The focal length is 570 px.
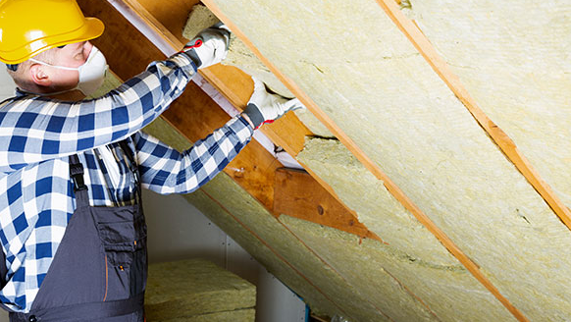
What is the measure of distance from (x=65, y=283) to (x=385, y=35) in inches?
43.6

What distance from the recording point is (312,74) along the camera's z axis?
58.9 inches

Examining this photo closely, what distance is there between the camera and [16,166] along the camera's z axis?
153 cm

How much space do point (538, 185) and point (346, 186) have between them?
0.76 meters

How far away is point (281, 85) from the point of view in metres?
1.87

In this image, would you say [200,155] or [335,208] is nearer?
[200,155]

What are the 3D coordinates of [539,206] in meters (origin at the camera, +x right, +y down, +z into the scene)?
(0.61, 0.11, 1.38)

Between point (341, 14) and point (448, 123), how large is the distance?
14.0 inches

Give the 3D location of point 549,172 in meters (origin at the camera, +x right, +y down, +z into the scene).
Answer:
(0.57, 0.02, 1.23)

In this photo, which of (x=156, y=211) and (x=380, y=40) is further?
(x=156, y=211)

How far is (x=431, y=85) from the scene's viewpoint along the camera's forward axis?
3.99ft

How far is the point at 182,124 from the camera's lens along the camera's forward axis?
7.90 feet

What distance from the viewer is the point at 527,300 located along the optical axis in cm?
186

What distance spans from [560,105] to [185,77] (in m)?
1.01

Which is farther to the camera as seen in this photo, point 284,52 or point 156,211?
point 156,211

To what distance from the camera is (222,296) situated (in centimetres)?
307

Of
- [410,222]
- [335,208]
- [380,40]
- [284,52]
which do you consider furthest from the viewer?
[335,208]

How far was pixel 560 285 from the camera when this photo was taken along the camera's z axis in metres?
1.62

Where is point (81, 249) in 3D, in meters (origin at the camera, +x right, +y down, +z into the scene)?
(-0.57, 0.25, 1.62)

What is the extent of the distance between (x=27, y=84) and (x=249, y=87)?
70cm

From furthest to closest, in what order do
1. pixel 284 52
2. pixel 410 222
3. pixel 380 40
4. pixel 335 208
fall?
pixel 335 208 → pixel 410 222 → pixel 284 52 → pixel 380 40

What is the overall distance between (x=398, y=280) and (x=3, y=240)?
155 centimetres

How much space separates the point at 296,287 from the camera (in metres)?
3.88
